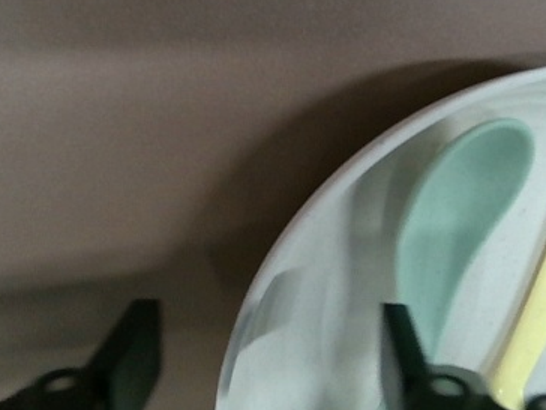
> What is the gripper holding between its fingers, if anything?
Nothing
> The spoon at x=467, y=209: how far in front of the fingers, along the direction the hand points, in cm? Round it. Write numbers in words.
One centimetre
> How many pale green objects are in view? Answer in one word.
One
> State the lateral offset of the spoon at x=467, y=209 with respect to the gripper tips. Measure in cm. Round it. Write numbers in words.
Six centimetres right
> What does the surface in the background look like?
Plain, brownish-grey, with shadows
